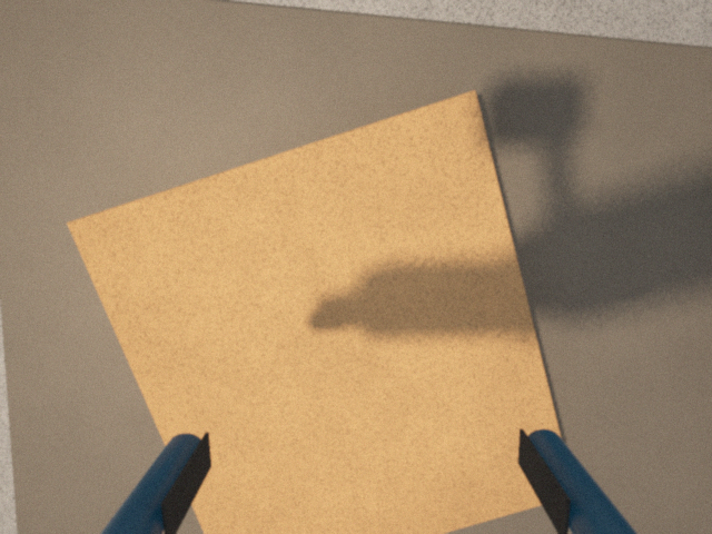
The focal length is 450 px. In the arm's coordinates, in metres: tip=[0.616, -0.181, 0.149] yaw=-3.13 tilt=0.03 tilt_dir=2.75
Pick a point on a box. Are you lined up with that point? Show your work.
Box: pixel (336, 329)
Where the gripper would land: (356, 331)
Offset right in the picture ≈ -0.011 m
Offset up in the picture ≈ 0.001 m
Picture right, in the arm's axes = (cos(yaw), sin(yaw)) = (cos(-3.13), sin(-3.13)) = (-1.000, -0.012)
Picture up, in the arm's axes = (-sin(yaw), cos(yaw)) = (0.012, -1.000)
Move = offset right * picture right + offset up * picture up = -0.011 * (-1.000, -0.012) + 0.001 * (0.012, -1.000) = (0.011, -0.001) m
Target = tip + move = (0.616, -0.181) + (0.011, -0.001) = (0.627, -0.182) m
Distance to move = sqrt(0.011^2 + (-0.001)^2) = 0.011 m
Lined up (within 0.02 m)? 0.011 < 0.02, so yes
